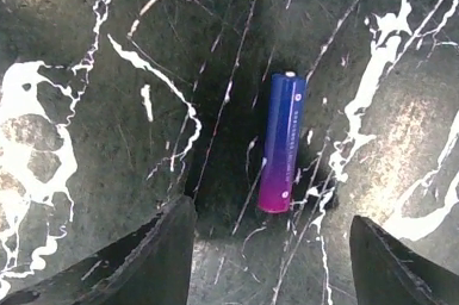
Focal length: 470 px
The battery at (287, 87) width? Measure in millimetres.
It's about 10 mm across.
